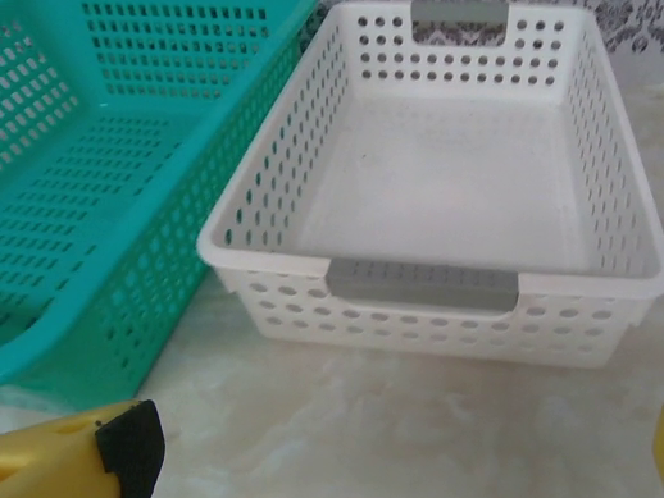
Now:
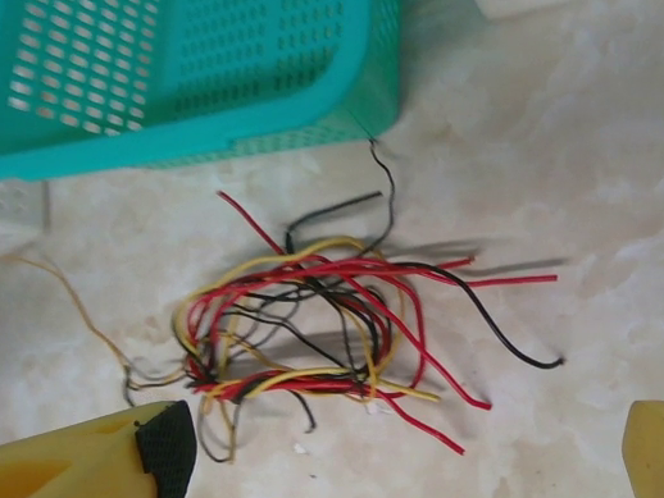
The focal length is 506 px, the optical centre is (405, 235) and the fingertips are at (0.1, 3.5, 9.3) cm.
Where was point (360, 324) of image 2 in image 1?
out of view
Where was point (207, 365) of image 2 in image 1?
out of view
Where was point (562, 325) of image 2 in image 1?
out of view
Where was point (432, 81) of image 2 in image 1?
[185, 378]
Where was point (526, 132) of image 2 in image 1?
[250, 465]
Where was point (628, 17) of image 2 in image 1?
[380, 379]
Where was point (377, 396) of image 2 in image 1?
out of view
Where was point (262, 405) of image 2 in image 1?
out of view
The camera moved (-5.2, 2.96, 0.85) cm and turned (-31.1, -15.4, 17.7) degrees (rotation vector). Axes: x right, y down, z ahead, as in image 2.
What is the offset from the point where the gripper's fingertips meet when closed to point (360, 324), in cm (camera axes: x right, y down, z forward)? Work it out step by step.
In image 1: out of view, so can't triangulate
Depth by eye ≈ 27.8 cm
Right of the camera = (x - centre x) · depth / focal length = (360 - 405) · 27.8 / 506 = -2.5 cm
Down from the camera = (y - centre y) · depth / focal length = (324 - 235) · 27.8 / 506 = 4.9 cm
From the fingertips = (right, down, depth) - fingertips = (-2.5, 4.9, 27.8) - (0.1, 3.5, 9.3) = (-2.6, 1.4, 18.5) cm
Between the fingers? no
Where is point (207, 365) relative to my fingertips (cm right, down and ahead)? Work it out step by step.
In image 1: out of view, so can't triangulate
Depth by eye ≈ 30.7 cm
Right of the camera = (x - centre x) · depth / focal length = (207 - 405) · 30.7 / 506 = -12.0 cm
Down from the camera = (y - centre y) · depth / focal length = (365 - 235) · 30.7 / 506 = 7.9 cm
From the fingertips = (right, down, depth) - fingertips = (-12.0, 7.9, 30.7) - (0.1, 3.5, 9.3) = (-12.1, 4.4, 21.4) cm
Between the fingers? no
